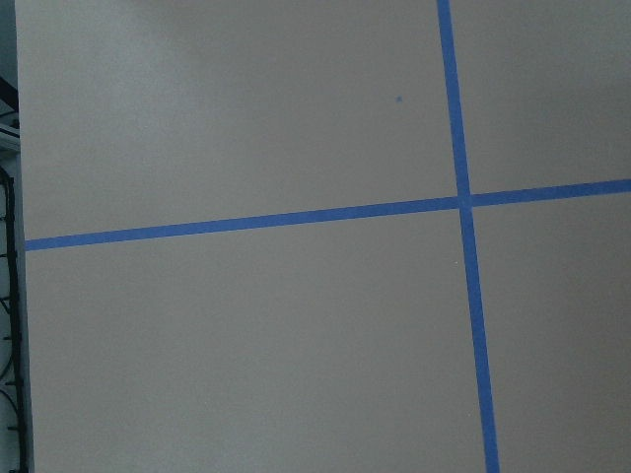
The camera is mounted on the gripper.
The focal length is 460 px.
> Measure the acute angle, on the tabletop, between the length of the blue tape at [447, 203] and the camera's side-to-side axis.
5 deg.
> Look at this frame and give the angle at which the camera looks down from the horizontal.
81 deg.
